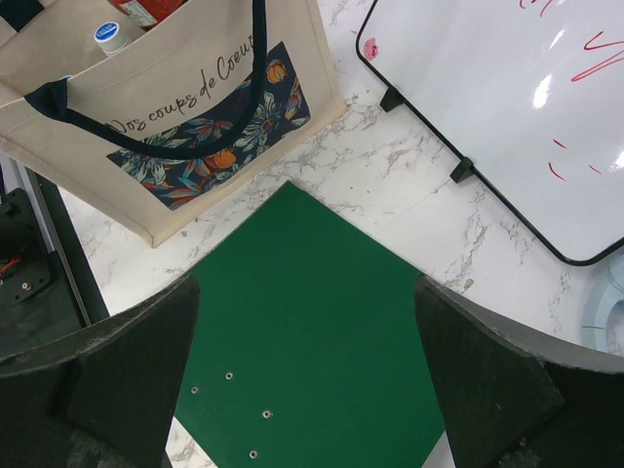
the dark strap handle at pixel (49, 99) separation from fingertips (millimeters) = 286
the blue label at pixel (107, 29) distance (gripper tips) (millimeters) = 395
